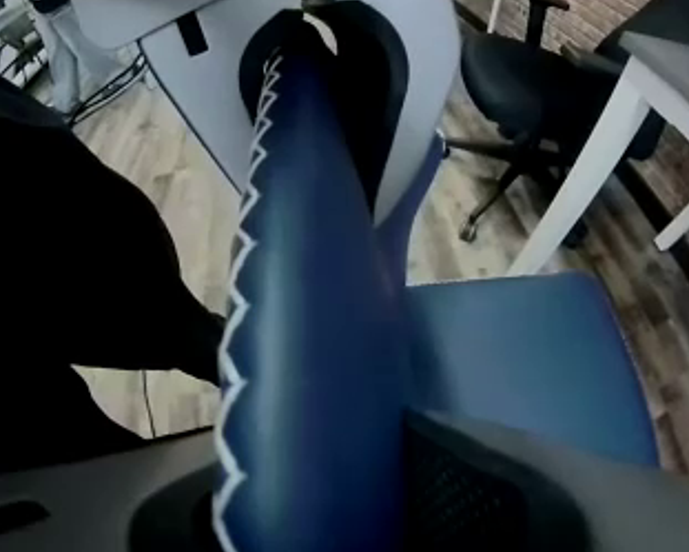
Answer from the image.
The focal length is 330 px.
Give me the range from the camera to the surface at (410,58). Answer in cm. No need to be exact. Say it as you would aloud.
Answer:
Nine centimetres
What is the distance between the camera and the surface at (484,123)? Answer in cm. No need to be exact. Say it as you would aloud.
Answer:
One hundred thirty-six centimetres
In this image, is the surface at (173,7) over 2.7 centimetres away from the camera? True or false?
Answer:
True
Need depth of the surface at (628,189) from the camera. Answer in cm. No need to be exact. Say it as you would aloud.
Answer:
One hundred ten centimetres
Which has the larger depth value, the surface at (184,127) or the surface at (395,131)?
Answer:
The surface at (184,127)
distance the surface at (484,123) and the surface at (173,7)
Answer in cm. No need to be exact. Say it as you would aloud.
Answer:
One hundred fifty-nine centimetres
